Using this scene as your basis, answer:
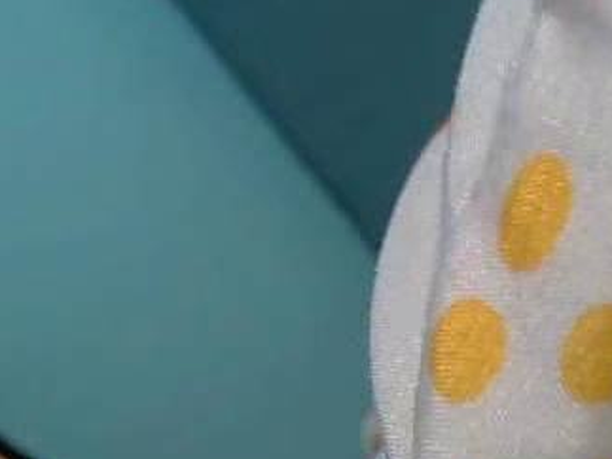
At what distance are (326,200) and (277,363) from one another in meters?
0.207

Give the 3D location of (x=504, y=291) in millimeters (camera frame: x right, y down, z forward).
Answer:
(16, 5, 59)

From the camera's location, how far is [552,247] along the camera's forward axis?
0.058 m

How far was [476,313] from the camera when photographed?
60 millimetres

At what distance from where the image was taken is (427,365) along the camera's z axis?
6.2 cm

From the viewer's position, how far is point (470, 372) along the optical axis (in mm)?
59

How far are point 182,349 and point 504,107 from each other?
86.1cm

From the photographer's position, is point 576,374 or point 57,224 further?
point 57,224

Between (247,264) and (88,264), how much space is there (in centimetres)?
16.7

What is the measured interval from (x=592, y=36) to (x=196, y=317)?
85.1 cm

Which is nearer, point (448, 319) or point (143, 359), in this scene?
point (448, 319)

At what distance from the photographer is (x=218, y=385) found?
3.016 feet

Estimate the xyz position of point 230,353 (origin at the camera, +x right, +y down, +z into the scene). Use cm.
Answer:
(-8.6, 14.6, 91.1)

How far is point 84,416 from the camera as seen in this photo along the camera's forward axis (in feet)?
2.946

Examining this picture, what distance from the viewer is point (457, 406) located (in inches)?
2.32

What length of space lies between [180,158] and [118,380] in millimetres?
260

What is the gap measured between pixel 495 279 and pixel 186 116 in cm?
80.5

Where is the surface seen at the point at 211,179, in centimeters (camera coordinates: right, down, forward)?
(-9.9, -5.3, 85.9)

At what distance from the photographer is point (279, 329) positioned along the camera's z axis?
915 millimetres

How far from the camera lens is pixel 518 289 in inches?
2.31
